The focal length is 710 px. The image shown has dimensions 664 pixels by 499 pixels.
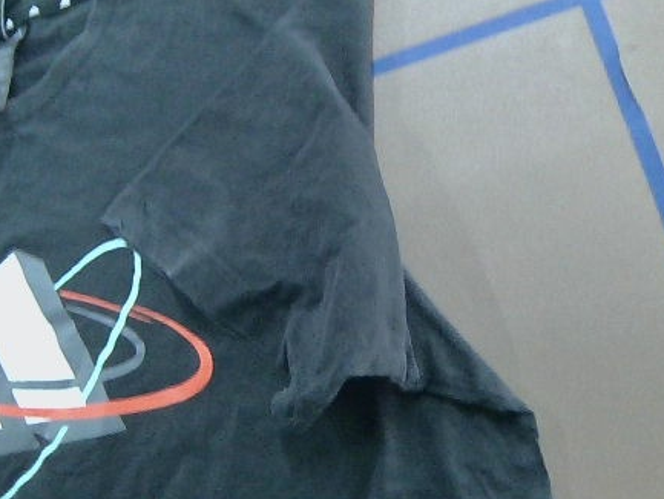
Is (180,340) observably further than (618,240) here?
Yes

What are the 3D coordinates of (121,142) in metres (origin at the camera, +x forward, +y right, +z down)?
(0.421, -0.121, -0.062)

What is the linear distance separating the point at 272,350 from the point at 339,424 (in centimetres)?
5.2

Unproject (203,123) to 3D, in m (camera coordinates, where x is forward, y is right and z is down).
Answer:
(0.410, -0.073, -0.071)

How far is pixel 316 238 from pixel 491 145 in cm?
10.3

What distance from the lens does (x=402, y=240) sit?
366 mm

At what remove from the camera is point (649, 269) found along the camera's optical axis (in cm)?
33.2

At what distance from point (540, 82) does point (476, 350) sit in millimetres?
146

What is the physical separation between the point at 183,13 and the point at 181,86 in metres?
0.048

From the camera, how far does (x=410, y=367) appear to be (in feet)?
1.110

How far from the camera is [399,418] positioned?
0.335 meters

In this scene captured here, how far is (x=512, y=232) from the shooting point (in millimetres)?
353

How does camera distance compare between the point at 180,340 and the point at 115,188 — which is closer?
the point at 180,340

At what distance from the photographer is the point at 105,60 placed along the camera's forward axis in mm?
439

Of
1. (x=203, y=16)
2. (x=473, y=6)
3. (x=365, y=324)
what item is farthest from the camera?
(x=203, y=16)

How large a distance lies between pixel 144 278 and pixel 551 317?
216 mm

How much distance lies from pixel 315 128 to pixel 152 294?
125 mm

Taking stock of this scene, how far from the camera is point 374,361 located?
32.3 centimetres

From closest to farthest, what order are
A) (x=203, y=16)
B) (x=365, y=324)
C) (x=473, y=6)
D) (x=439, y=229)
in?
(x=365, y=324), (x=439, y=229), (x=473, y=6), (x=203, y=16)

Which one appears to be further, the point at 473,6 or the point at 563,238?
the point at 473,6

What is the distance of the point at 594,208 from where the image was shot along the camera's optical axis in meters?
0.347

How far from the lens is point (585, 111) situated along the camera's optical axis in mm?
362

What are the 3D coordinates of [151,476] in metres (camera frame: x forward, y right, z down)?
(0.357, -0.091, 0.115)
